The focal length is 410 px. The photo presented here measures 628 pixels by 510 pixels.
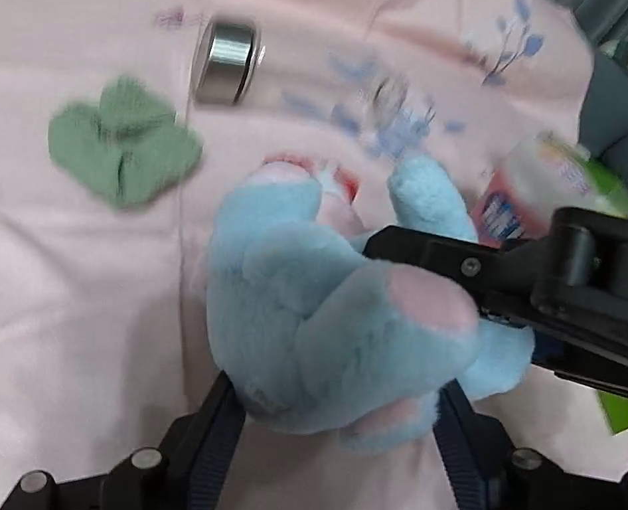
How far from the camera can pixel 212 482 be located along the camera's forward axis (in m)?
0.078

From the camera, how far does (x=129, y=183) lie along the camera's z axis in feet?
0.640

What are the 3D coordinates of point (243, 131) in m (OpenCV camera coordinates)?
(-0.050, -0.086, 0.274)

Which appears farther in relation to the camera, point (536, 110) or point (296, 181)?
point (536, 110)

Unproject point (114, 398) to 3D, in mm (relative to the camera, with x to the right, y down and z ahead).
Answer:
(-81, 56, 143)

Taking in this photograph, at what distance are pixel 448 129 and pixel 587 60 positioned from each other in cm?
51.8

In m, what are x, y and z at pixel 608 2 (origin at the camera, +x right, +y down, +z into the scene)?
(0.976, -0.892, 0.914)

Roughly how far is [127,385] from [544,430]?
0.236 m

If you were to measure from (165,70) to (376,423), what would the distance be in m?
0.299

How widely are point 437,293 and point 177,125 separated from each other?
197 mm

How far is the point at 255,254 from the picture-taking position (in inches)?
3.92

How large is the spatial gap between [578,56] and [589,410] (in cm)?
69.0

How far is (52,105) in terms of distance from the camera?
8.62 inches

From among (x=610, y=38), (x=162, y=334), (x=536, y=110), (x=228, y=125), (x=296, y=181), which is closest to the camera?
(x=296, y=181)

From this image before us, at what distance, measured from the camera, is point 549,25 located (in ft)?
1.808

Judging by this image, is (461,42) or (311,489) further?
(461,42)

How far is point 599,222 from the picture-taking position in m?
0.057

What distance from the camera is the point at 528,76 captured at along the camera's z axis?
584 mm

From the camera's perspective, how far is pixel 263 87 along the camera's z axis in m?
0.316

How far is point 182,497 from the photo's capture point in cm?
6.4

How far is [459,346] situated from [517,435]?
0.589ft

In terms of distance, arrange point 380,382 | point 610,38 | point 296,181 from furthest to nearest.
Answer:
point 610,38 → point 296,181 → point 380,382

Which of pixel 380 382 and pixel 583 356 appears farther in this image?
pixel 583 356
